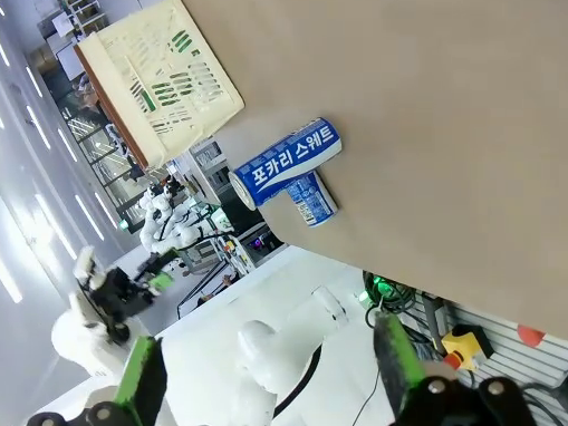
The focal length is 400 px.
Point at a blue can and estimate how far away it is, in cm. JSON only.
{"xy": [301, 151], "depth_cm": 45.6}
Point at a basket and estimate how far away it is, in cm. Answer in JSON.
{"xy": [160, 81], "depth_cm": 63.0}
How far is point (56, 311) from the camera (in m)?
3.80
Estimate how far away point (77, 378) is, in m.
3.27
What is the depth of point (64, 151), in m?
6.20
